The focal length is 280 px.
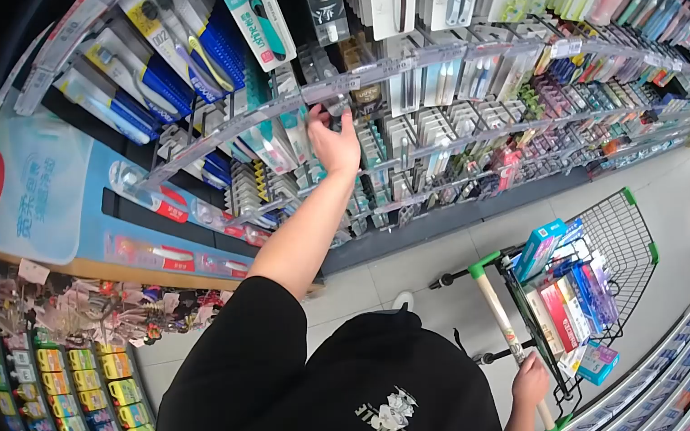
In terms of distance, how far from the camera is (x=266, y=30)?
0.276m

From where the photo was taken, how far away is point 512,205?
136.8 centimetres

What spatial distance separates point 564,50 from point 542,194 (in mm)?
1329

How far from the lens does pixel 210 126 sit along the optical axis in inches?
18.12

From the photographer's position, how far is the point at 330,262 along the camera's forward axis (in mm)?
1473

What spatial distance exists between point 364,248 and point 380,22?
127.6 centimetres

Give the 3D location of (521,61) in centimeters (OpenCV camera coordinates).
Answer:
(35.4, -34.0, 43.3)

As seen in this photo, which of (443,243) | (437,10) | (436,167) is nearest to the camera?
(437,10)

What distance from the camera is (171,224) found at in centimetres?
48.3

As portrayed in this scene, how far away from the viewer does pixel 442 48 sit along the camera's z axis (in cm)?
30.7

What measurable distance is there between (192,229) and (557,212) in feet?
6.325

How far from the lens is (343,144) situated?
46.7 centimetres

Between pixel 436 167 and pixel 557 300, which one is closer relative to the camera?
pixel 557 300

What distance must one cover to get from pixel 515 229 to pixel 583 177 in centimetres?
68.7

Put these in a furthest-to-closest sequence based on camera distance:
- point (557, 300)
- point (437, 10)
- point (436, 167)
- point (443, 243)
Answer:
1. point (443, 243)
2. point (436, 167)
3. point (557, 300)
4. point (437, 10)

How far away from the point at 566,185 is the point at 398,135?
1.441 m

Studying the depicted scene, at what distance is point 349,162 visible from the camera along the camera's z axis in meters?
0.468

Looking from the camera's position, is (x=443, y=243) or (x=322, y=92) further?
(x=443, y=243)

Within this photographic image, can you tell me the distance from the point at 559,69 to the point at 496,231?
1.088 meters

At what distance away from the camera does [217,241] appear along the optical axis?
0.640 meters

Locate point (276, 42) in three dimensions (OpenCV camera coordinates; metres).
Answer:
(-0.097, -0.222, 0.299)

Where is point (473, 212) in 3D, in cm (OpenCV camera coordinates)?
(69.2, -2.2, 138.9)
